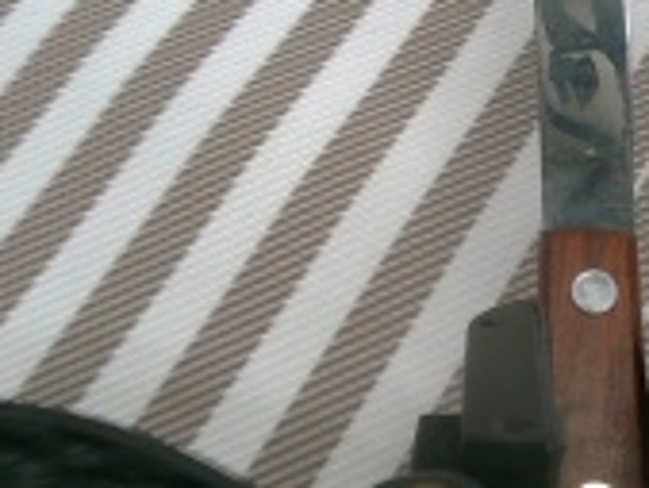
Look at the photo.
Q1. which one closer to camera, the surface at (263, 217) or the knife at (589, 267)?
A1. The knife at (589, 267).

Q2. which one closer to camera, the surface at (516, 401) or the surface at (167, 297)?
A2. The surface at (516, 401).

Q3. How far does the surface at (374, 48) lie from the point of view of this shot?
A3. Around 182 mm.

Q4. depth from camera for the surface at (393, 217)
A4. Around 164 mm.

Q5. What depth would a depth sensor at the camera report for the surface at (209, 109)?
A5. Around 184 mm.

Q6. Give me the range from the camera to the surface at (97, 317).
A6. Around 170 mm.

